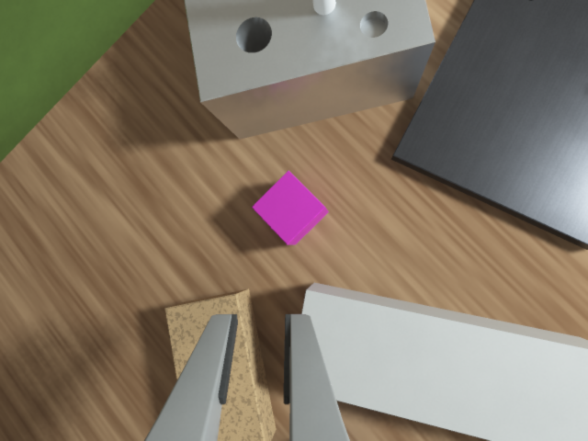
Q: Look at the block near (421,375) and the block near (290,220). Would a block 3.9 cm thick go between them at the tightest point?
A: no
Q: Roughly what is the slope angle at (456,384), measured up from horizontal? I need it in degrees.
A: 0 degrees
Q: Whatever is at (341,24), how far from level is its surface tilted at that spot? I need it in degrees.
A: 0 degrees
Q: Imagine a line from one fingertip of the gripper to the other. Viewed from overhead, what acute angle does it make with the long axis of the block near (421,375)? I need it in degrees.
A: 10 degrees
